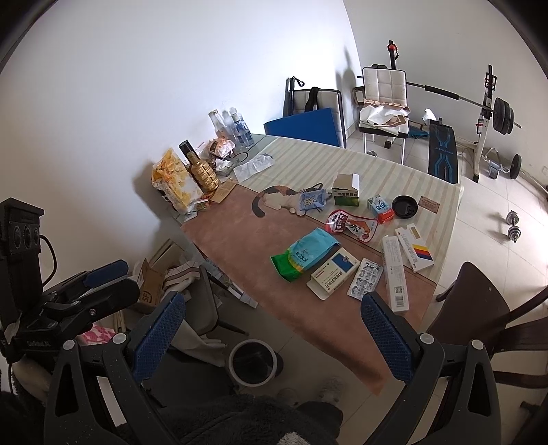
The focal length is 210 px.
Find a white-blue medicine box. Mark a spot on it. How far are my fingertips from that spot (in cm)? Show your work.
Where the fingertips would meet: pixel (273, 289), depth: about 12.9 cm
White-blue medicine box: pixel (334, 273), depth: about 53.8 cm
Ahead = object depth - fingertip depth = 53.8 - 12.9 = 40.9 cm
Right of the fingertips: about 16.6 cm
Down from the fingertips: about 7.5 cm
Total distance = sqrt(ahead^2 + right^2 + down^2) = sqrt(40.9^2 + 16.6^2 + 7.5^2) = 44.8 cm
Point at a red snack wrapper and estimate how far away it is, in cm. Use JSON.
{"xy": [349, 225], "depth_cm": 61.9}
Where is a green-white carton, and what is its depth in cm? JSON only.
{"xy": [346, 195], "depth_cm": 62.9}
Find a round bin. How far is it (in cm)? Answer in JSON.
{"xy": [253, 358], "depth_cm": 95.3}
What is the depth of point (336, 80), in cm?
158.8
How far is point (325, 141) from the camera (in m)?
1.270
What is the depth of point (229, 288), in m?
1.330
